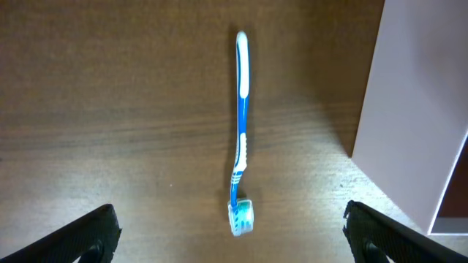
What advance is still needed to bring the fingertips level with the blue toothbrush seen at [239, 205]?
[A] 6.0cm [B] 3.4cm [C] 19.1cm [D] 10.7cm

[D]

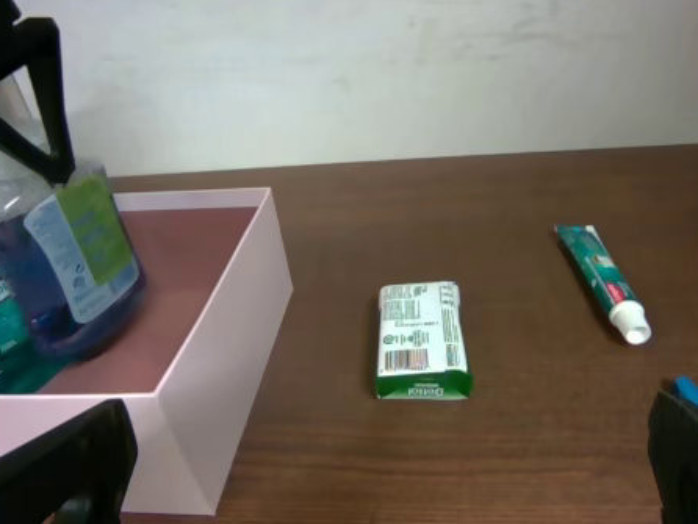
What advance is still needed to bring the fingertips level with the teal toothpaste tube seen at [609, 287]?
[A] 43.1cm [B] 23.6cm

[B]

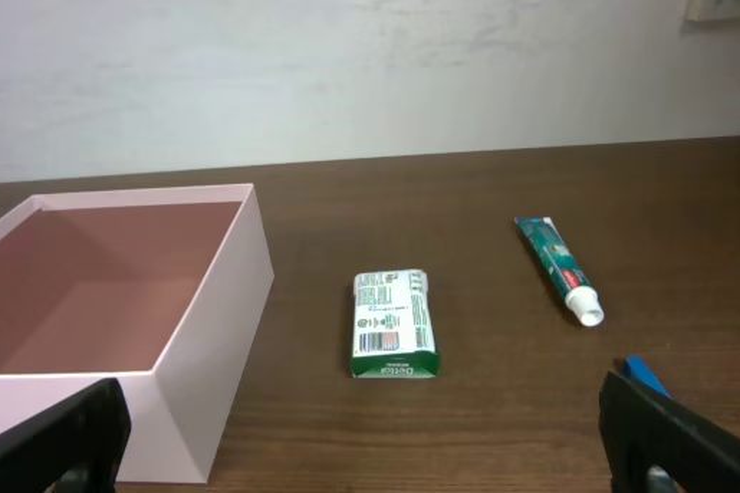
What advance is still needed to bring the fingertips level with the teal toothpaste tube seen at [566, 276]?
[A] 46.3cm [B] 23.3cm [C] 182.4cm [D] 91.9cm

[B]

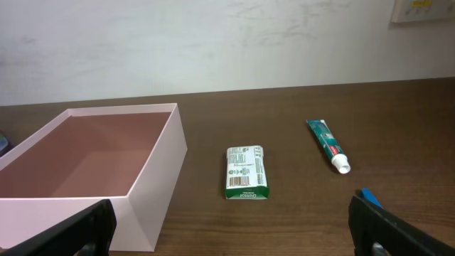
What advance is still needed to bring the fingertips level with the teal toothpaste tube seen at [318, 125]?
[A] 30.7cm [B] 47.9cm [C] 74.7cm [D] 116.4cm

[A]

